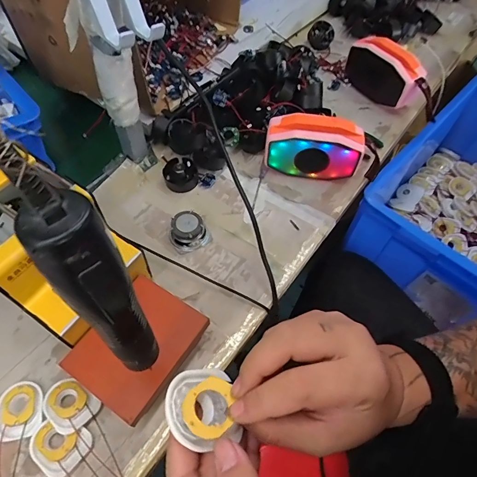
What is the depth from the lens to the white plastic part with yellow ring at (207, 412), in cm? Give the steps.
Edges: (204, 368), (203, 453)
Physical size across the view ~ 5.4 cm
Size in the image = sqrt((204 - 203)**2 + (453 - 368)**2) = 85 px
Focal length ~ 360 px
Distance from the camera = focal length * physical size / size in the image = 360 * 5.4 / 85 = 22.9 cm
